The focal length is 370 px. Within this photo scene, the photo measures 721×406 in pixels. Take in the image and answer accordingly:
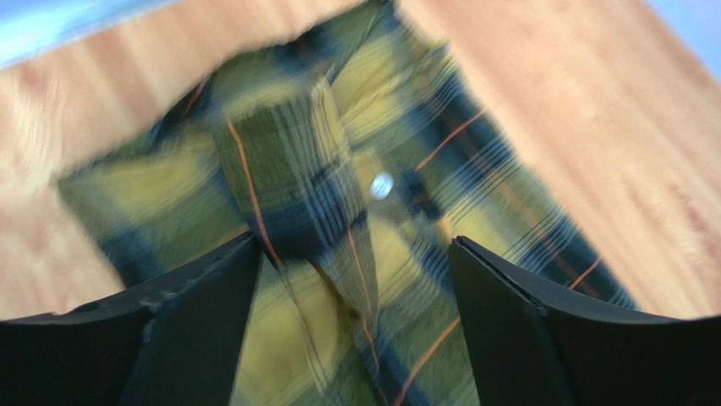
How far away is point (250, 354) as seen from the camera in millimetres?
201

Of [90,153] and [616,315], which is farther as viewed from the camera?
[90,153]

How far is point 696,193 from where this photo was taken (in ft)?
0.988

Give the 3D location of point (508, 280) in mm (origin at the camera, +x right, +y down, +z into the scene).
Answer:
(40, 21, 97)

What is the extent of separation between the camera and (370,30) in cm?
24.8

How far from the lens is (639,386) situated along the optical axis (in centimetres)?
5.5

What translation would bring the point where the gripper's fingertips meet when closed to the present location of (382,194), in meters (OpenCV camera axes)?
(0.017, -0.021, 0.077)

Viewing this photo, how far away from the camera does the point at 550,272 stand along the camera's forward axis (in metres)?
0.247

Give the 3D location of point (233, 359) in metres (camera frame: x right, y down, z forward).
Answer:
(-0.041, 0.054, 0.123)

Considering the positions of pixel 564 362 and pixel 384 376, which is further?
pixel 384 376

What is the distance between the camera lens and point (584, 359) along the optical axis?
0.205 ft

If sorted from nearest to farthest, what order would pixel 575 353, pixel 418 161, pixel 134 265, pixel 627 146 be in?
pixel 575 353, pixel 134 265, pixel 418 161, pixel 627 146

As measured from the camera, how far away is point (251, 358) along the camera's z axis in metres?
0.200

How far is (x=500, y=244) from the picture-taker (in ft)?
0.799

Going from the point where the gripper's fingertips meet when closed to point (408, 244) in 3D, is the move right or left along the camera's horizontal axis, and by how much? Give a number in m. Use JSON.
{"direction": "right", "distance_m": 0.032}

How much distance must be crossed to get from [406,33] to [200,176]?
0.561 feet

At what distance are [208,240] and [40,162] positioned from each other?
0.117m

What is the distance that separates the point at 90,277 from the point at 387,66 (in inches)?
9.08

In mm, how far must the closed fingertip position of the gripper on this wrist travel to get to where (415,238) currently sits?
81

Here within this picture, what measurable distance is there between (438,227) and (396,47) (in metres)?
0.129

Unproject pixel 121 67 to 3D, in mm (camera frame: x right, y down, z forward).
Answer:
(-162, -92, 249)

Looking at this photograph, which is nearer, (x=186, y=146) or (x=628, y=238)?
(x=186, y=146)

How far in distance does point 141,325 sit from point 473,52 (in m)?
0.308

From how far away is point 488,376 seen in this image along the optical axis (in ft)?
0.355

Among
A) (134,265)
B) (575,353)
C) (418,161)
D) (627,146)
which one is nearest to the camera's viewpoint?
(575,353)

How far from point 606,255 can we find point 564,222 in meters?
0.051

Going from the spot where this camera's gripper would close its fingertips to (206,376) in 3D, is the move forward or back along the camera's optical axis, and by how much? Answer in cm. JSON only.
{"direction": "back", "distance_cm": 4.9}
